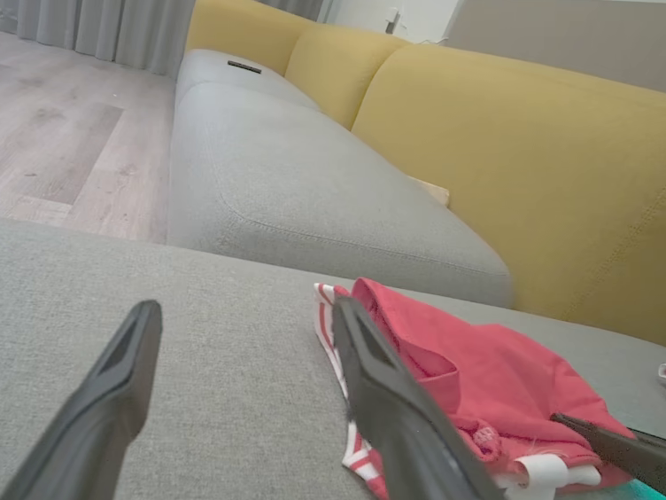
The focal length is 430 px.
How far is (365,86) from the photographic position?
170.3 centimetres

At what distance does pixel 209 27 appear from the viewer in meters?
2.572

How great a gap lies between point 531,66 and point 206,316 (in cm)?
105.2

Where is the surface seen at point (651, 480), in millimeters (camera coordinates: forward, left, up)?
(269, -179, -131)

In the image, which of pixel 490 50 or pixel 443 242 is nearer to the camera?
pixel 443 242

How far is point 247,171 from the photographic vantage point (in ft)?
2.334

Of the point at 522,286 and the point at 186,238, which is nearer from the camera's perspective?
the point at 186,238

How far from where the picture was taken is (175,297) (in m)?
0.301

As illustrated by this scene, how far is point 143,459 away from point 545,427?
222 mm

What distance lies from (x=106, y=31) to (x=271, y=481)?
3.722 meters

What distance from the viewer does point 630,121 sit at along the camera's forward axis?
0.790 m

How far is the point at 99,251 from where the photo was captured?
1.082 feet

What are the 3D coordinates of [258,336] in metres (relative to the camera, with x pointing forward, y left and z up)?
(0.294, 0.051, -0.060)

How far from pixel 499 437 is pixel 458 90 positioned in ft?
3.578

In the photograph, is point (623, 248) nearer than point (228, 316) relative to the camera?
No

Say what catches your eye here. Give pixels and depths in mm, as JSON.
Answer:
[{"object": "yellow backrest", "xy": [562, 159], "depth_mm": 864}, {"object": "garment", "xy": [475, 380], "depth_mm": 278}]

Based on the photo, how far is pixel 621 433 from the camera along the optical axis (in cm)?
30.0

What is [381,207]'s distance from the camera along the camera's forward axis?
763 mm
